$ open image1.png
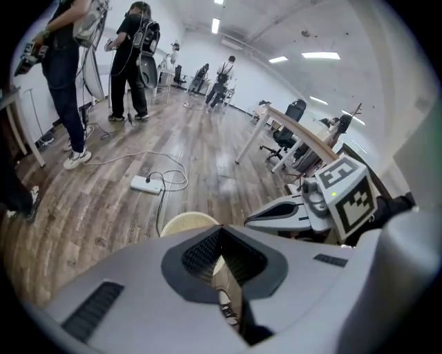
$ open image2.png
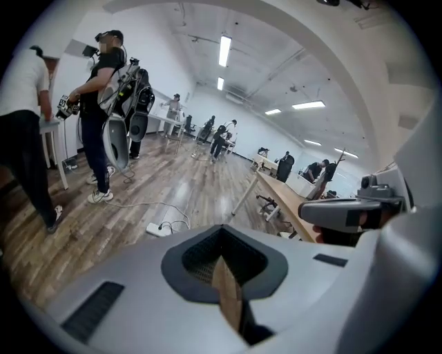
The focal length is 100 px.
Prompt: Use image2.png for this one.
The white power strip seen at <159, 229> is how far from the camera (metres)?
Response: Approx. 0.83 metres

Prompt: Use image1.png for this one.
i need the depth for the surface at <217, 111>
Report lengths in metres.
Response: Approx. 2.99 metres

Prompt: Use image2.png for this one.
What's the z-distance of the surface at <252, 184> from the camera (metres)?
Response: Approx. 1.27 metres

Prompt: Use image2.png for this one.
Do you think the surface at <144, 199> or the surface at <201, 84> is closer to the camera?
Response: The surface at <144, 199>

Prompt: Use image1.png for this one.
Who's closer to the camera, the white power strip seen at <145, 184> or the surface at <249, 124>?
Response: The white power strip seen at <145, 184>

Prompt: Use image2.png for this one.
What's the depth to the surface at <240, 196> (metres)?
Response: Approx. 2.06 metres

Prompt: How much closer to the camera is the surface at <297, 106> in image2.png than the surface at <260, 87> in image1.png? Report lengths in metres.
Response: 1.78 metres

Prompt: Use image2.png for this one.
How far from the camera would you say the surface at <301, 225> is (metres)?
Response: Approx. 0.47 metres

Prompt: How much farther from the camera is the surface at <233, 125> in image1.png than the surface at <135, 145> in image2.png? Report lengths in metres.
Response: 0.92 metres

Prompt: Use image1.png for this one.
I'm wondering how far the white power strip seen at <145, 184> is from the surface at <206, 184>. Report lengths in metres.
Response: Approx. 0.49 metres

